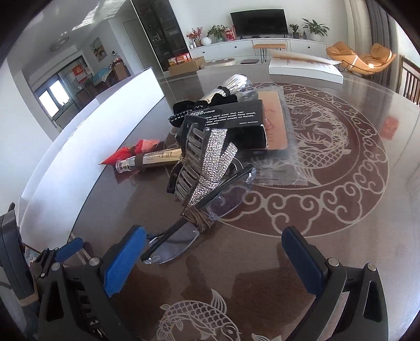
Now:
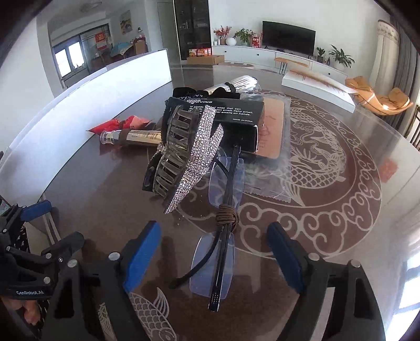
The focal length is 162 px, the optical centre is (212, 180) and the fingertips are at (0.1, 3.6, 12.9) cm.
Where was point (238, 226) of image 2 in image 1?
[269, 216]
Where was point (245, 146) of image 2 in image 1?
[257, 145]
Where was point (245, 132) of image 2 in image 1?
[253, 132]
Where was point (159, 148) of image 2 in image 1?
[179, 163]
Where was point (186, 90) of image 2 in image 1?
[186, 103]
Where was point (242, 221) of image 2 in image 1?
[271, 211]
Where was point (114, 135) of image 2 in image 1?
[130, 162]
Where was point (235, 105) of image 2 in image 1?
[237, 109]
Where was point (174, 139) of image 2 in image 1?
[192, 154]
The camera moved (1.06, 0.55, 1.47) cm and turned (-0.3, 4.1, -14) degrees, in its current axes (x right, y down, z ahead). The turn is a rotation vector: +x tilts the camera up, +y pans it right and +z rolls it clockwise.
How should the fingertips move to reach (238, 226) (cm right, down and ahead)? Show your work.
Match in image 1: (269, 216)
Lens distortion: small
Corrected for the turn = (269, 216) rotated by (0.3, -4.1, 14) degrees = (246, 225)
Parallax in x = 246 - 238 = 8 px, too small to triangulate
Depth ~ 12.7 cm
Right of the camera ~ 2.2 cm
Down from the camera ~ 3.8 cm
From the fingertips = (right, down, depth) - fingertips = (2.2, 3.8, 12.7) - (0.1, 3.6, 12.9) = (2.1, 0.2, -0.2) cm
Between the fingers? maybe
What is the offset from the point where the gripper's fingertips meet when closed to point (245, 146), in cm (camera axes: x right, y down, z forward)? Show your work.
Match in image 1: (257, 145)
Lens distortion: small
Corrected for the turn = (257, 145) rotated by (0.3, -4.1, 14) degrees = (252, 155)
Parallax in y = 155 - 146 = 9 px, too small to triangulate
Depth ~ 15.3 cm
Right of the camera ~ 3.3 cm
Down from the camera ~ -3.3 cm
From the fingertips = (right, down, depth) - fingertips = (3.3, -3.3, 15.3) - (0.1, 3.6, 12.9) = (3.2, -6.9, 2.4) cm
Between the fingers? no
